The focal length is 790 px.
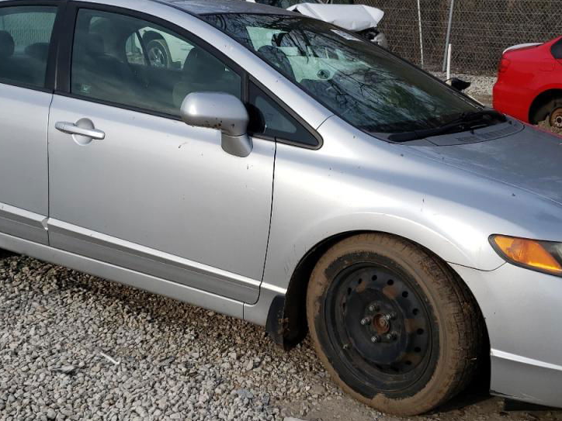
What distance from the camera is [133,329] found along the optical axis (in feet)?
12.9

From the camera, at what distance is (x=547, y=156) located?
3.53 metres

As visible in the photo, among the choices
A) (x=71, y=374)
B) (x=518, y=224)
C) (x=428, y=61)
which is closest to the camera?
(x=518, y=224)

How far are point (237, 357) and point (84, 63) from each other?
5.24 ft

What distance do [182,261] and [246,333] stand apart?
0.64 metres

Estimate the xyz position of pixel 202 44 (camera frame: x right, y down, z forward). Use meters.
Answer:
(-0.35, -0.75, 3.51)

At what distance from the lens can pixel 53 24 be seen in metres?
3.92

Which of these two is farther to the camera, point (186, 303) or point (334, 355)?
point (186, 303)

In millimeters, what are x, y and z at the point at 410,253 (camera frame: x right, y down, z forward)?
(489, 162, 3010)

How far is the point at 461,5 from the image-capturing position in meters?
15.0

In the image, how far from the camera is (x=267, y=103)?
3.34 m

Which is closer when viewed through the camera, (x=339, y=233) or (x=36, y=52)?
(x=339, y=233)

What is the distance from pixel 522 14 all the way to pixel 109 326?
12.3 metres

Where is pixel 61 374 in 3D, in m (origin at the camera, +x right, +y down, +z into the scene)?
(-0.97, 0.72, 3.44)

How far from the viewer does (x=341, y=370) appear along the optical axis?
329 cm

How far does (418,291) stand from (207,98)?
1.14 meters

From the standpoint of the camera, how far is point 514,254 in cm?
285

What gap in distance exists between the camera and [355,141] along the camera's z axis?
3197mm

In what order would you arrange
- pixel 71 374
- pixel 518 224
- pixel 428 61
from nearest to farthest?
pixel 518 224 → pixel 71 374 → pixel 428 61

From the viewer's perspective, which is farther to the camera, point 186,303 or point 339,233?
point 186,303

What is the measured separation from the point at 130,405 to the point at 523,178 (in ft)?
6.00

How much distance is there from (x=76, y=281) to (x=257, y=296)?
1.55 meters

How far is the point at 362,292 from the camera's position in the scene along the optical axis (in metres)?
3.16
